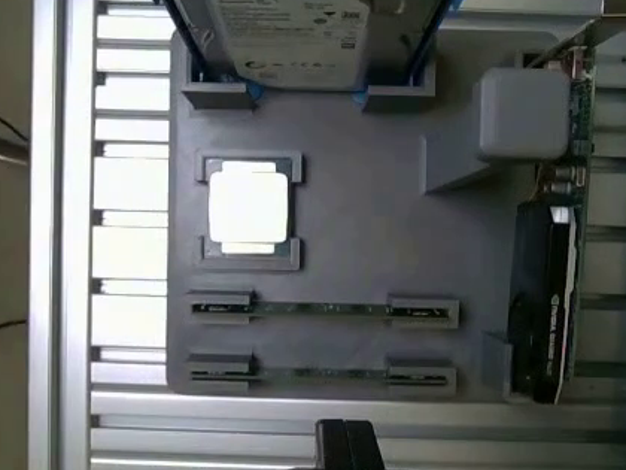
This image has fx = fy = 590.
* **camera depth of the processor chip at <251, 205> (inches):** 12.4
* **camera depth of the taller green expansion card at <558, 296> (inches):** 10.1
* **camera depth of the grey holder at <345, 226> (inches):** 12.9
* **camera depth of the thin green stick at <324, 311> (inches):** 12.8
